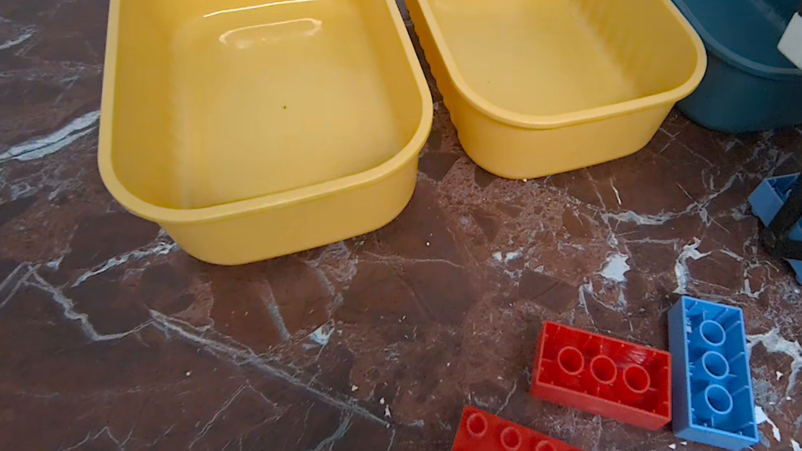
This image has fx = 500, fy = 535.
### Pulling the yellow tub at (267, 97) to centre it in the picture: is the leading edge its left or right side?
right

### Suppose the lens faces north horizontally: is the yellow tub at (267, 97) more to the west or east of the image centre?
west

